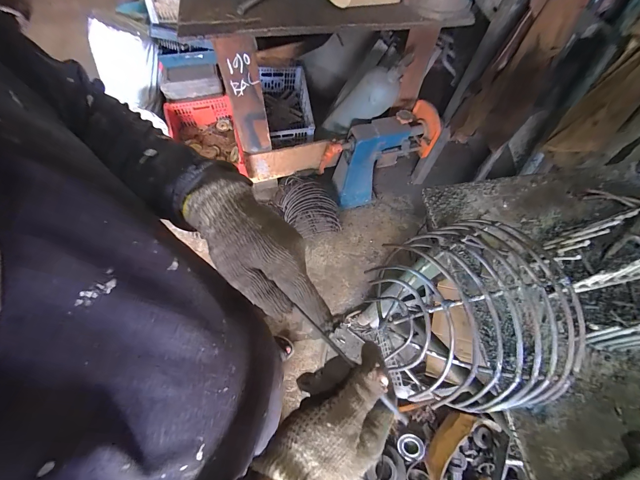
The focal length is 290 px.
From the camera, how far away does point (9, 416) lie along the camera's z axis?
13.1 cm

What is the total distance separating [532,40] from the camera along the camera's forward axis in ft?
2.59

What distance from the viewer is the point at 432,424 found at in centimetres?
103.0

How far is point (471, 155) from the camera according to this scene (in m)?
1.71

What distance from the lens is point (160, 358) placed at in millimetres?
210

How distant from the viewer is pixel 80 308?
0.565ft

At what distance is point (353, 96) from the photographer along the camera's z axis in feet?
3.87

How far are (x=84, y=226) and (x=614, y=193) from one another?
2.374 feet

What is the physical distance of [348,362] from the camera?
0.27 metres

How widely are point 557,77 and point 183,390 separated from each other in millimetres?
1465

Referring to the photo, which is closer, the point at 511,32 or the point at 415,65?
the point at 511,32

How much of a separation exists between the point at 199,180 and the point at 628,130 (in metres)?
1.29

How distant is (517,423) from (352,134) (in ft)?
3.48

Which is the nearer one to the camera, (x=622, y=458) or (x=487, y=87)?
(x=622, y=458)

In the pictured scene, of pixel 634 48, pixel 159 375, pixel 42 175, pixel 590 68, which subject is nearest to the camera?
pixel 42 175

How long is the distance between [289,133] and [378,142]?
1.370 feet

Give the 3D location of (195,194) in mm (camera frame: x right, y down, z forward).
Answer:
(-116, -43, 275)

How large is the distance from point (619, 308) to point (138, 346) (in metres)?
0.59

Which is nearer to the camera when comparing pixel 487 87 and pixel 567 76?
pixel 487 87

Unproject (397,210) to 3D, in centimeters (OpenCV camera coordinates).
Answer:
(40.1, -15.2, 151.8)

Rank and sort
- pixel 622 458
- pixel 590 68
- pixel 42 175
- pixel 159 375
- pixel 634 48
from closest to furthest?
pixel 42 175
pixel 159 375
pixel 622 458
pixel 634 48
pixel 590 68

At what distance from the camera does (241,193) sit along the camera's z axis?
0.973ft

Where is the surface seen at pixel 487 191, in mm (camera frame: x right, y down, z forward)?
(276, -79, 484)
